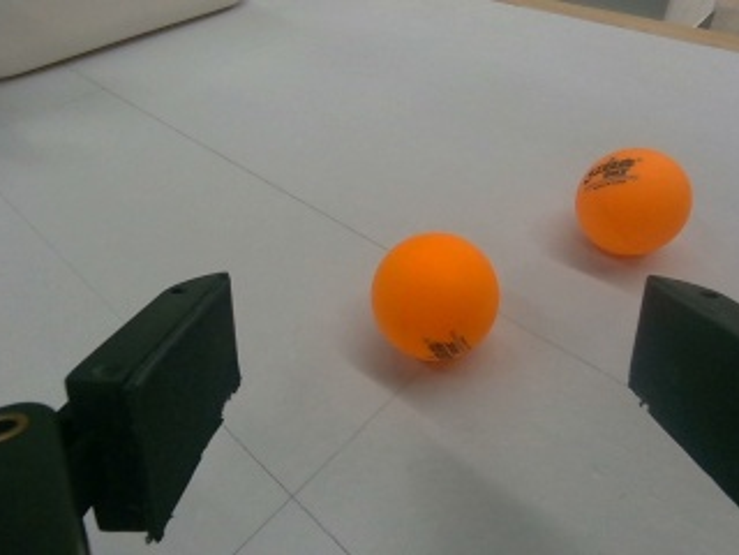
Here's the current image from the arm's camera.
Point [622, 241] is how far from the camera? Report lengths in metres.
I'd estimate 0.181 metres.
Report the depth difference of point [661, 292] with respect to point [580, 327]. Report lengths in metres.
Close to -0.086 metres.
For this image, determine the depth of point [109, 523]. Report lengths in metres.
0.069 metres, roughly.
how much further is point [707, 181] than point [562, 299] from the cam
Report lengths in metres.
0.045 metres behind.
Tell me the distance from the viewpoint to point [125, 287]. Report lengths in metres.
It's roughly 0.204 metres from the lens.
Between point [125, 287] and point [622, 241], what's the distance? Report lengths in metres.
I'd say 0.192 metres.
